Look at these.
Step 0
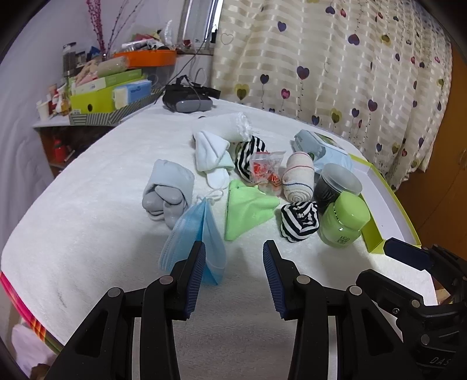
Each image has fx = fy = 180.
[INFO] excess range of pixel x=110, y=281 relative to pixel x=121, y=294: 6.5 centimetres
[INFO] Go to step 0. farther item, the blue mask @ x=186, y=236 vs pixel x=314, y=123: pixel x=314, y=123
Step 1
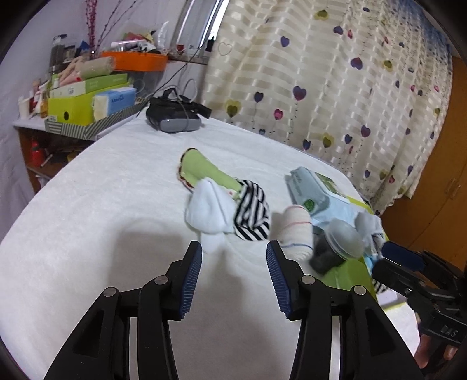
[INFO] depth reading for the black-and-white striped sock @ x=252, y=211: 22.7 centimetres
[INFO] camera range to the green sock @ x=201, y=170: 24.4 centimetres
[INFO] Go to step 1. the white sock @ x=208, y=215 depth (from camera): 18.5 centimetres
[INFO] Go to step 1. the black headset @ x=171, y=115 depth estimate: 37.8 centimetres
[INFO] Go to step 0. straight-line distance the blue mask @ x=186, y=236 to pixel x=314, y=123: 79.4 centimetres
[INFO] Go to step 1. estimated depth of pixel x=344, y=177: 57.3 centimetres
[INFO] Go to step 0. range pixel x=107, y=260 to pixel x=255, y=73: 77.8 centimetres
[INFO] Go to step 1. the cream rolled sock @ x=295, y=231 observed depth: 21.3 centimetres
